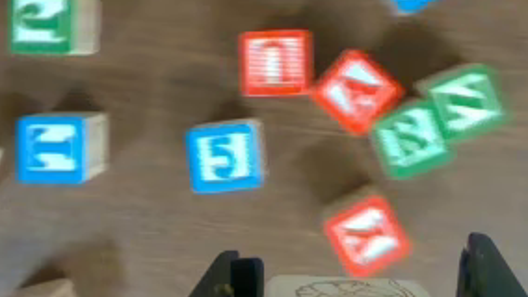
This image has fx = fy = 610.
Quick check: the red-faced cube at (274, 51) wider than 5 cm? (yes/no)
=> no
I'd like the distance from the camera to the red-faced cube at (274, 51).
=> The camera is separated from the red-faced cube at (274, 51) by 10.9 in.
